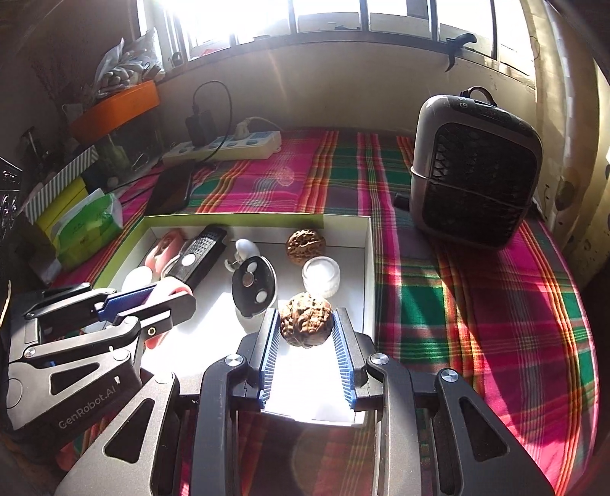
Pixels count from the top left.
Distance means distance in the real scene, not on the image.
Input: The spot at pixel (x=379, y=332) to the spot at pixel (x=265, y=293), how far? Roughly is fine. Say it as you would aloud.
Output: Eight centimetres
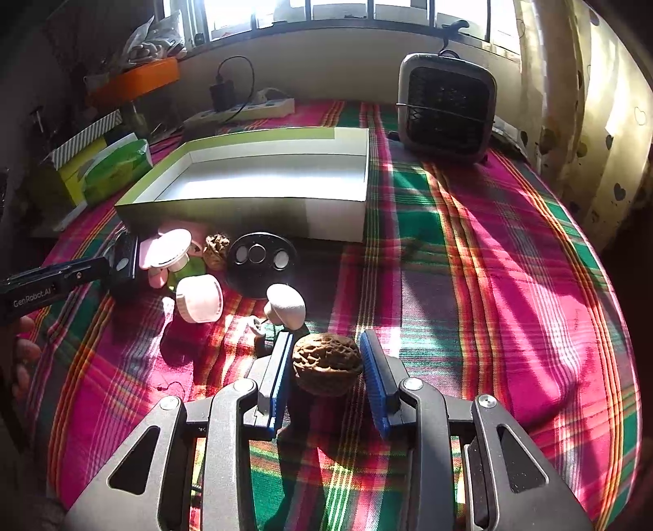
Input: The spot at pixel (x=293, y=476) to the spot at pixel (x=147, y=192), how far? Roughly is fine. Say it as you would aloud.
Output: Thirty centimetres
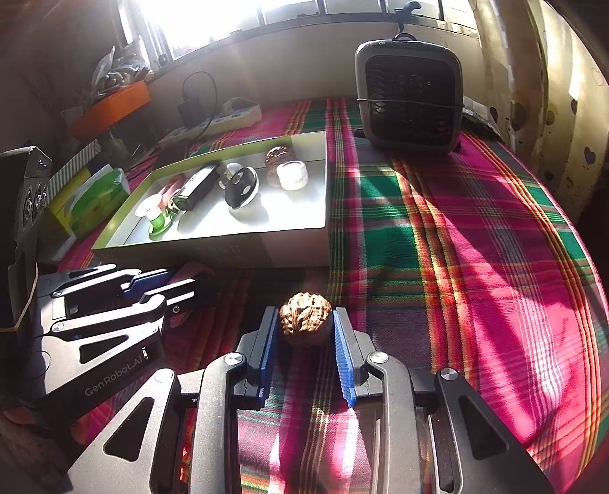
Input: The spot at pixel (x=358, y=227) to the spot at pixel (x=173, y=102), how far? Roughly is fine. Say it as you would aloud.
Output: Sixty-five centimetres
